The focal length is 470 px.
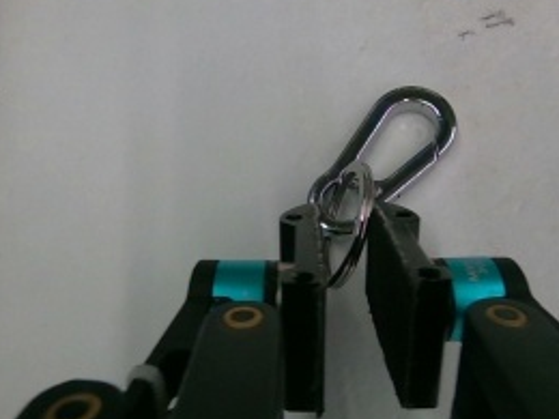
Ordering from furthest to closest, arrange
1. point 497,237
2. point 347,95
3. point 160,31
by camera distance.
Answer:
point 160,31, point 347,95, point 497,237

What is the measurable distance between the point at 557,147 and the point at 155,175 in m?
0.110

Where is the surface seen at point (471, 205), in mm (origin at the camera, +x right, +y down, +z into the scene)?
(49, -1, 118)

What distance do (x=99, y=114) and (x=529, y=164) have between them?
12.6 cm

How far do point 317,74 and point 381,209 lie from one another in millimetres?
61

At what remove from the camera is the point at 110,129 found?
0.147 meters

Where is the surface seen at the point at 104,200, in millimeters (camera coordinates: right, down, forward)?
(-51, -2, 139)

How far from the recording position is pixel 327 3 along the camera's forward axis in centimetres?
14.6

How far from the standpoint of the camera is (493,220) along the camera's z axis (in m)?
0.116

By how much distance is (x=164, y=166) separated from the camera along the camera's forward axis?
5.47 inches

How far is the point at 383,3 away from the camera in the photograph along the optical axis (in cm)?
14.3

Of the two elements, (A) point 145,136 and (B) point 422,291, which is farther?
(A) point 145,136

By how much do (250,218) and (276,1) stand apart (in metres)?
0.072

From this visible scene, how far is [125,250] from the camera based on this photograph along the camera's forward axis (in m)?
0.133

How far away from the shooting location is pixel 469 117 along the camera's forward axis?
0.126 metres

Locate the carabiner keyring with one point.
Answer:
(379, 162)

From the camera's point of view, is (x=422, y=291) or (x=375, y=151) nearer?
(x=422, y=291)

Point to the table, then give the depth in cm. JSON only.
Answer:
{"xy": [164, 97], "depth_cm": 14.7}

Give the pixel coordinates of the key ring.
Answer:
[340, 198]

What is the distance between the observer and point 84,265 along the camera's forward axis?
0.134 meters
